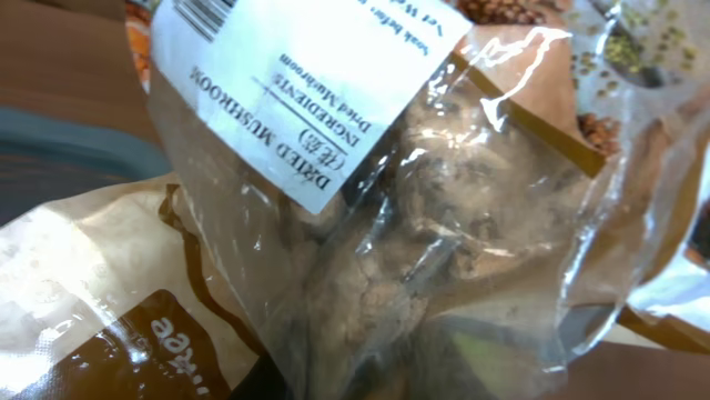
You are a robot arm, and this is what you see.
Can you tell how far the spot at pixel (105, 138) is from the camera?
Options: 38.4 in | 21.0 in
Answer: 21.0 in
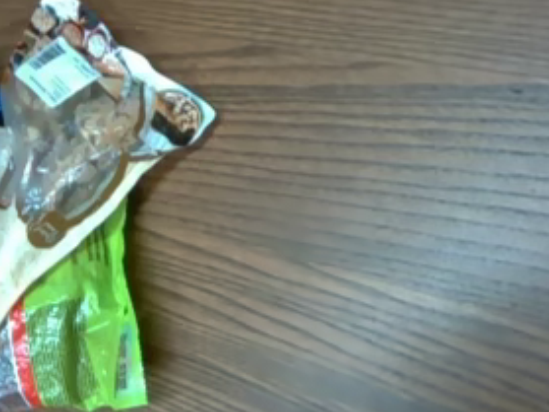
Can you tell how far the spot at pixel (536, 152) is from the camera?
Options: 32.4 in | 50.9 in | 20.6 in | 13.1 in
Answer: 13.1 in
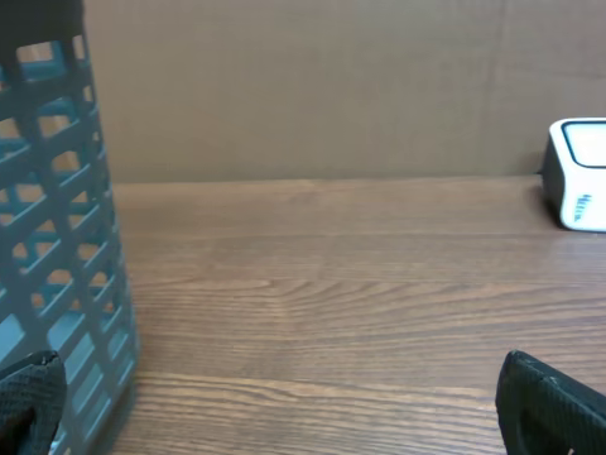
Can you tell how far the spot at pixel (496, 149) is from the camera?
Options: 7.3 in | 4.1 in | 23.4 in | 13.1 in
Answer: 23.4 in
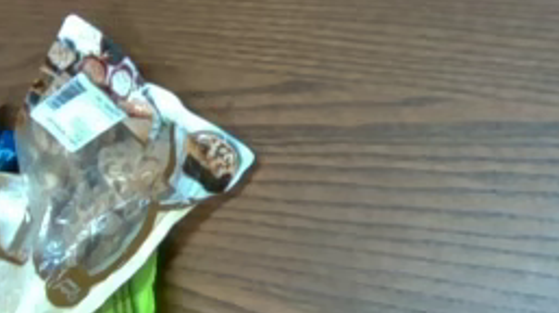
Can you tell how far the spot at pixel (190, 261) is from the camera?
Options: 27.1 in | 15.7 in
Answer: 15.7 in
